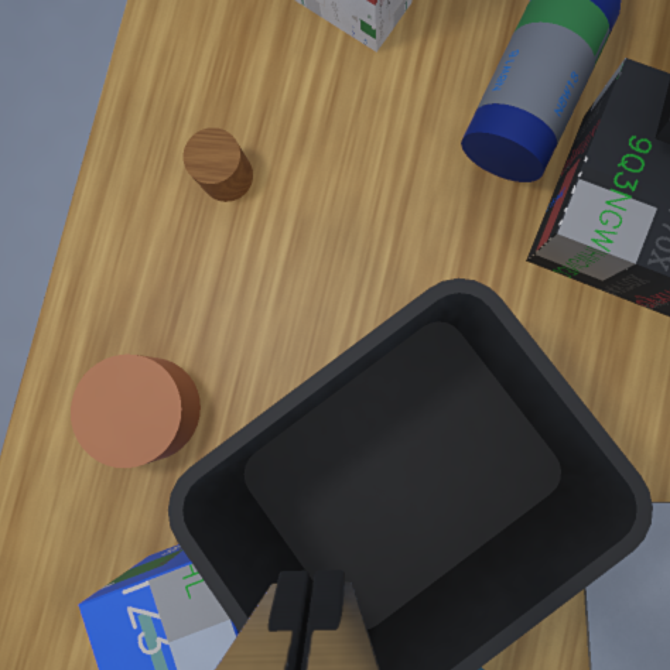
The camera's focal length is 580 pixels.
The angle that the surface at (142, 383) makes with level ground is 0°.
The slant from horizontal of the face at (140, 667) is 0°.
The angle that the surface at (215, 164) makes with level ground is 0°.
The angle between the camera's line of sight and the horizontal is 82°.
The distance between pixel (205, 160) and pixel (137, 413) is 12 cm.
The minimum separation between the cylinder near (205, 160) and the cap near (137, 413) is 9 cm.
